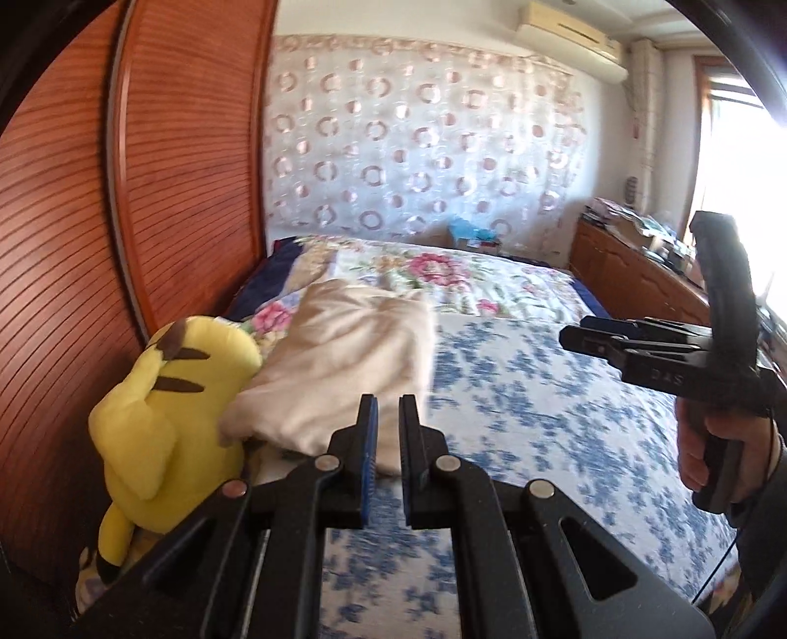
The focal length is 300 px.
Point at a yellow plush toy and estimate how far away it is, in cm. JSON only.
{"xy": [154, 433], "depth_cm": 26.7}
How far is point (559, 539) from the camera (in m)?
0.04
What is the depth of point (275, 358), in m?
0.28
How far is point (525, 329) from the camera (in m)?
0.42
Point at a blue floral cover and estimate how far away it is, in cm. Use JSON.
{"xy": [523, 407], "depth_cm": 29.0}
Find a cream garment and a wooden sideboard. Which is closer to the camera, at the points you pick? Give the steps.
Cream garment: at (353, 340), depth ≈ 30.0 cm
Wooden sideboard: at (629, 285), depth ≈ 142.7 cm
Comparison: 30.0 < 142.7
Closer to the camera: cream garment
